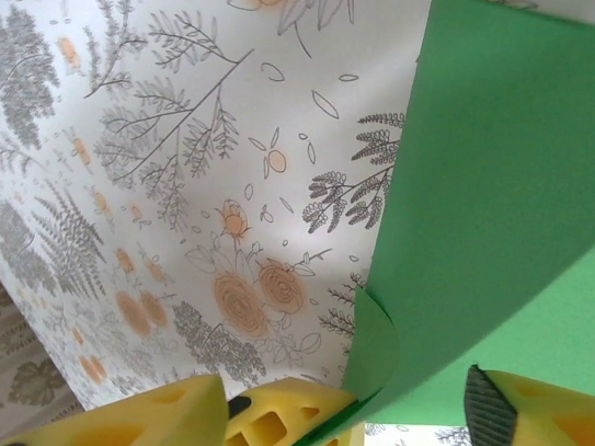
Looking at this frame, should the TCP go left to align with the bright green paper sheet at pixel (546, 129)?
A. Yes
B. No
-> B
From the camera, how far is the bright green paper sheet at pixel (546, 129)?
A. 104 mm
B. 280 mm
C. 458 mm
D. 171 mm
-> A
